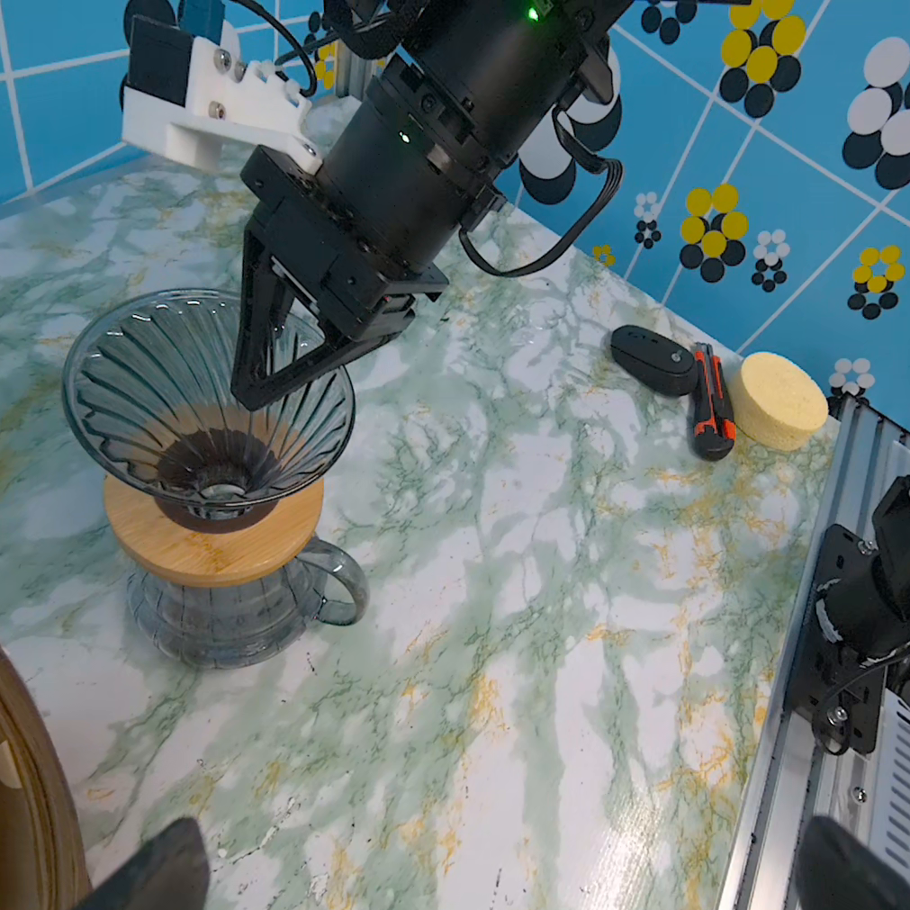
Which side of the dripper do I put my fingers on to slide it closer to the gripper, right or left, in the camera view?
Left
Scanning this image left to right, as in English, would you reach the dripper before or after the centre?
Before
